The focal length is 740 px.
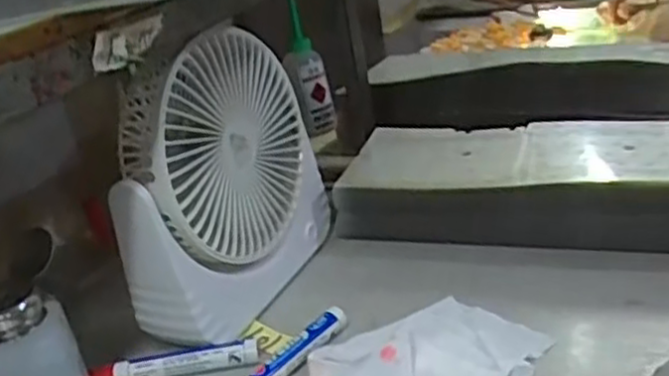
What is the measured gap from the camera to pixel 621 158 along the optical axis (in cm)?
55.2

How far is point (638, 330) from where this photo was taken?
461 mm

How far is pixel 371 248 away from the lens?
2.036 feet

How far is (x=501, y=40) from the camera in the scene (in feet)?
4.090

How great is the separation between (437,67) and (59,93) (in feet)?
1.685

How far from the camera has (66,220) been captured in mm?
731

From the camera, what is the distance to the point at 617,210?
523 millimetres

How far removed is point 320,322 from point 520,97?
0.350m

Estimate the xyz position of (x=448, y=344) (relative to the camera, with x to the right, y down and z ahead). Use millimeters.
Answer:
(71, 98, 461)

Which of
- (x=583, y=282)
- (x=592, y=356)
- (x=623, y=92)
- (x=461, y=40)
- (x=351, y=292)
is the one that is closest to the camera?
(x=592, y=356)

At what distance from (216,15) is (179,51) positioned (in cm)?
4.7

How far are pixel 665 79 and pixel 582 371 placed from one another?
0.334m

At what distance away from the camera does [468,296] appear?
522mm

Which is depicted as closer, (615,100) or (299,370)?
(299,370)

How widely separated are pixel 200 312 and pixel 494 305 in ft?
0.660

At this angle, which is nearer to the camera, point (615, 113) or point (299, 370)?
point (299, 370)

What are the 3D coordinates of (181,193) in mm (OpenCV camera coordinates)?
(-97, 4, 471)

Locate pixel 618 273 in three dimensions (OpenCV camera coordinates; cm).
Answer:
(20.1, 6.0, 52.2)

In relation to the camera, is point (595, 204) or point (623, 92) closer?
point (595, 204)

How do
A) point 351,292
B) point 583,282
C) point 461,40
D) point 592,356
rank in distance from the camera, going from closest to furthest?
point 592,356 < point 583,282 < point 351,292 < point 461,40

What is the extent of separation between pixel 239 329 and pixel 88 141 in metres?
0.284

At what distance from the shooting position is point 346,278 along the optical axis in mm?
593

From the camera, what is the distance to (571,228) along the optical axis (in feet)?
1.797
